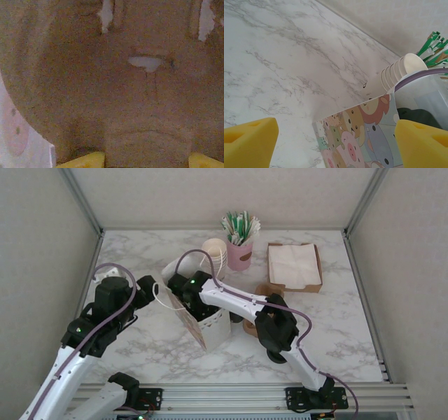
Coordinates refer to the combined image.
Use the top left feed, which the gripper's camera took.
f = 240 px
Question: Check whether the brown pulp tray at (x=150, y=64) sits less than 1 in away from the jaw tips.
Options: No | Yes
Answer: No

